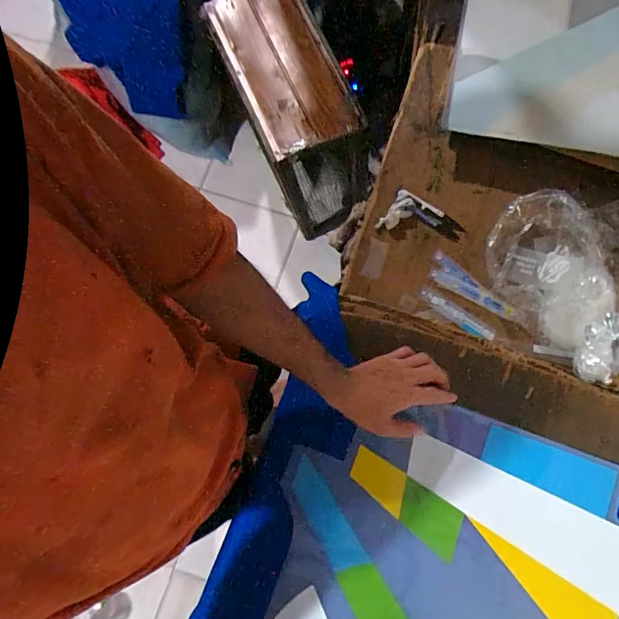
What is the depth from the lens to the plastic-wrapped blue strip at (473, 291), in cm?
63.7
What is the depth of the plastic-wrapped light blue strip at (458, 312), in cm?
63.4
